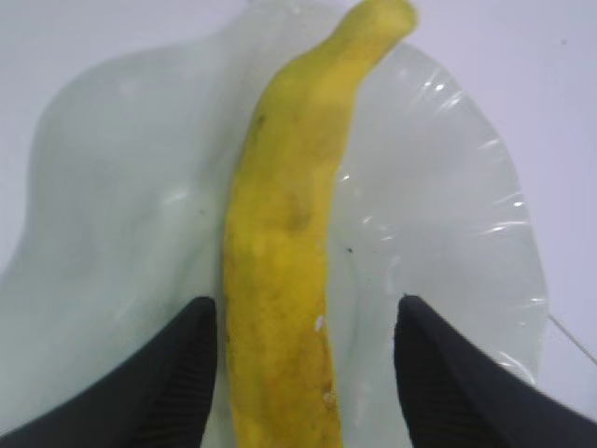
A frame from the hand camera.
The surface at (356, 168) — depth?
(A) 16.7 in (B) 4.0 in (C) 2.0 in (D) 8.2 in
(D)
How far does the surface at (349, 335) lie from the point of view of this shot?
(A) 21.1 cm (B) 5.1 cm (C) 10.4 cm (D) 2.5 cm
(A)
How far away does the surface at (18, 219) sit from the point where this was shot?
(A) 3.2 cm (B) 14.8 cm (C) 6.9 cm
(B)
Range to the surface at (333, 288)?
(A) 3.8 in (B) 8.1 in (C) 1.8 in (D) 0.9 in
(B)
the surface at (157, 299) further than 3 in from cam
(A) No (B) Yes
(B)
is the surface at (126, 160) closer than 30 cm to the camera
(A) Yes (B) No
(A)
